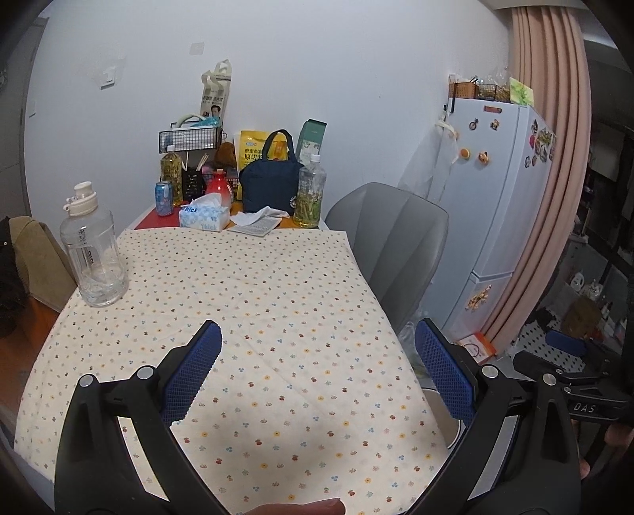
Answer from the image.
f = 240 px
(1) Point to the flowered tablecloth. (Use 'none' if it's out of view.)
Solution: (238, 317)
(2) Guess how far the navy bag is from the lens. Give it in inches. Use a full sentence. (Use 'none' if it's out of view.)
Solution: The camera's distance to the navy bag comes out to 30.5 inches.
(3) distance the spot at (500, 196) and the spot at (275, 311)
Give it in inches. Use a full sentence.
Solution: The spot at (500, 196) and the spot at (275, 311) sit about 41.1 inches from each other.
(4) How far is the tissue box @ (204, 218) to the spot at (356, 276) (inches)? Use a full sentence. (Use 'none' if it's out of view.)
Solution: The straight-line distance between the tissue box @ (204, 218) and the spot at (356, 276) is 17.4 inches.
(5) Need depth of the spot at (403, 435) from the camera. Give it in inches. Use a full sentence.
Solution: In this image, the depth of the spot at (403, 435) is roughly 9.5 inches.
